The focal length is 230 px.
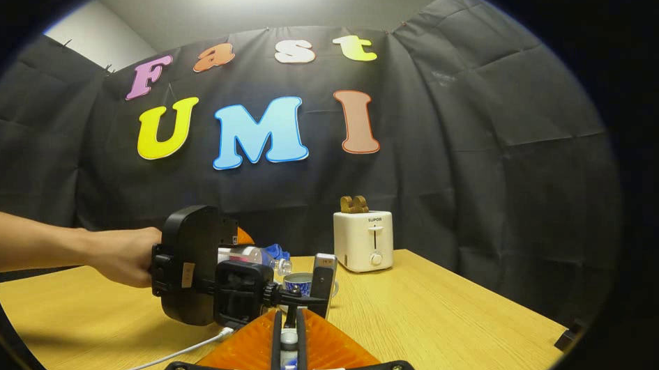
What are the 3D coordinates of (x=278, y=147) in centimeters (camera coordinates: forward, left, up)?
(77.5, 17.6, 15.6)

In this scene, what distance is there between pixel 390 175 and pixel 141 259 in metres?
0.81

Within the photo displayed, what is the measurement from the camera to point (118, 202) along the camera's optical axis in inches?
24.41

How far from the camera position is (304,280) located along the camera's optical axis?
1.130 ft

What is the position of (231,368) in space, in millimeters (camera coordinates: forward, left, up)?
(55, 36, -85)

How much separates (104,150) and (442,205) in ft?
4.81

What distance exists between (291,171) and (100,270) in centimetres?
67.6

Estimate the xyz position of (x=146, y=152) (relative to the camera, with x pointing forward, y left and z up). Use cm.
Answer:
(68.7, 73.4, 18.5)

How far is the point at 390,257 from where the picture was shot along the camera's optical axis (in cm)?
53.3

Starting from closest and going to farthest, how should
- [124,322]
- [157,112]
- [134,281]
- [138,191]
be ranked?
1. [134,281]
2. [124,322]
3. [138,191]
4. [157,112]

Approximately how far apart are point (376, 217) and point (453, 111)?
2.071 feet

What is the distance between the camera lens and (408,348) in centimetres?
18.7

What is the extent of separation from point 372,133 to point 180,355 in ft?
2.99

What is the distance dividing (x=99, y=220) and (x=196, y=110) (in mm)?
701

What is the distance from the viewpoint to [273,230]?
29.14 inches

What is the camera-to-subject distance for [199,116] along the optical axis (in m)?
0.76

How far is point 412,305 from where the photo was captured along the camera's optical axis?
31.1cm

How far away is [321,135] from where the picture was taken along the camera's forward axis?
2.662 feet

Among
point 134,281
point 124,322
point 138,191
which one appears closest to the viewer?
point 134,281

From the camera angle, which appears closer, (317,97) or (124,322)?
(124,322)

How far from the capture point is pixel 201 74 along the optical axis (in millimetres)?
810

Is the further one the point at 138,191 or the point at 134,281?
the point at 138,191
